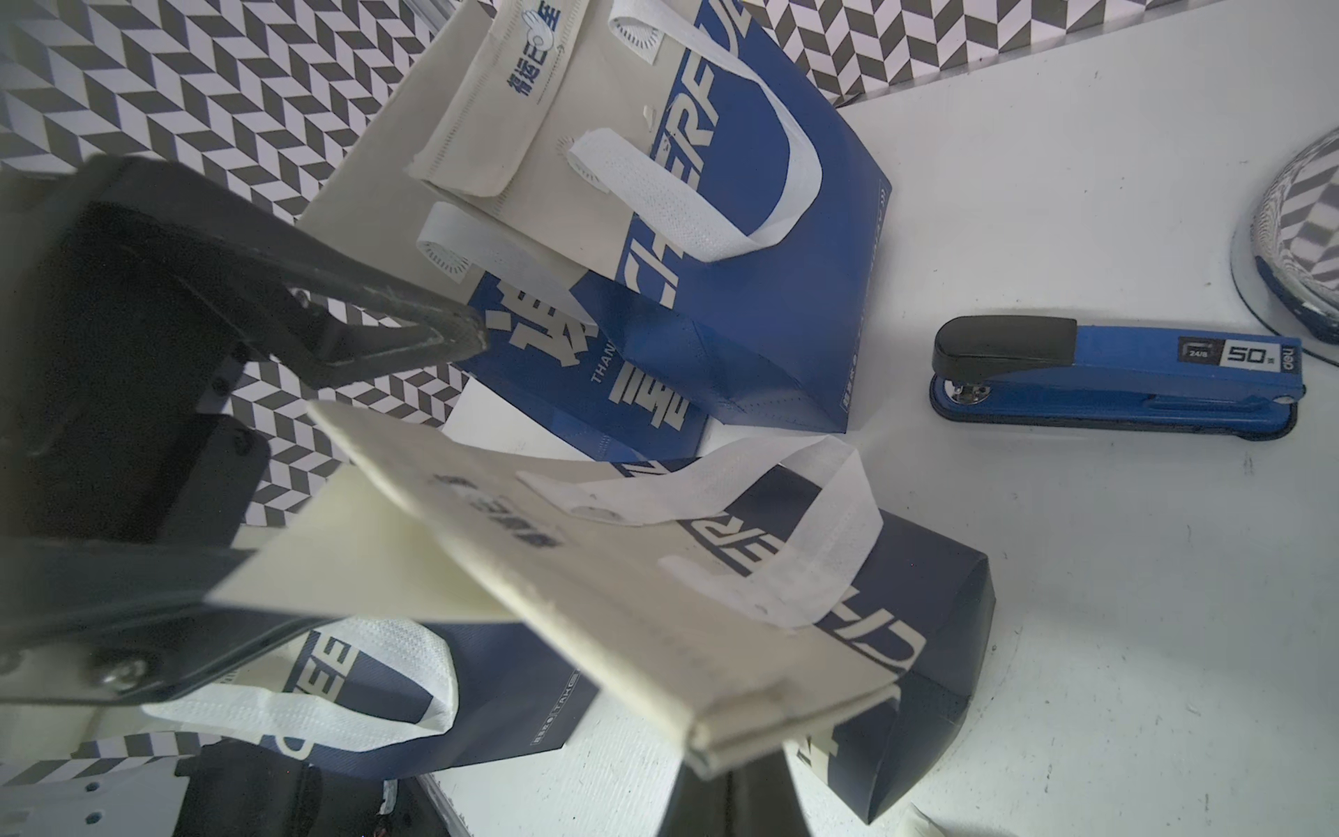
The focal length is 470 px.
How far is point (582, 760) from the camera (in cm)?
32.2
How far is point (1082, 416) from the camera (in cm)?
24.3
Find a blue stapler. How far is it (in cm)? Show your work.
Pixel: (1020, 370)
Opposite edges: (1114, 428), (1121, 326)
Size in the image = √((1121 - 1114)² + (428 - 326)²) = 102 px
True size ≈ 4.8 cm
Depth = focal length · true size / size in the image = 470 · 4.8 / 102 = 22.1 cm
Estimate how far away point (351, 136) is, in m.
0.575
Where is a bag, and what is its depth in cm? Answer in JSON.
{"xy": [621, 146], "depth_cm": 22.8}
